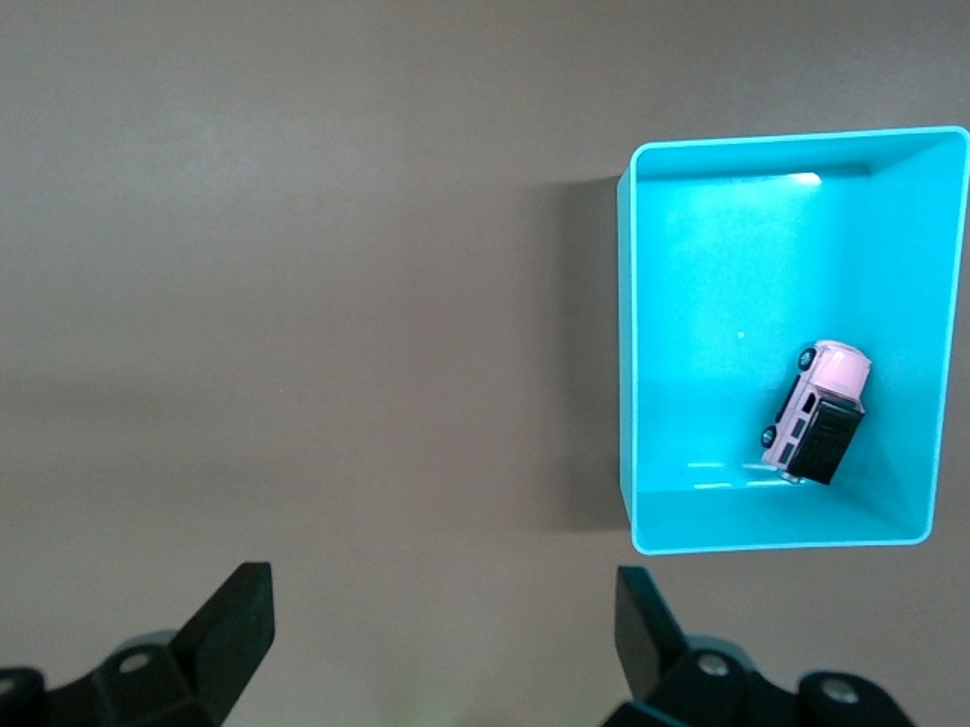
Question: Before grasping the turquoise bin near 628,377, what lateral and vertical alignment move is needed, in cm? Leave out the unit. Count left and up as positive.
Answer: (-12.9, +1.3)

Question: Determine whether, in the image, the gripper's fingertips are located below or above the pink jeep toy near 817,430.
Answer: below

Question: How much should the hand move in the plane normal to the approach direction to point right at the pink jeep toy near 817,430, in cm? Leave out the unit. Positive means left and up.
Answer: (-29.8, -3.6)

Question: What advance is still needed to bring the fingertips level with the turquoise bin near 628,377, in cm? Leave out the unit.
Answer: 32.1

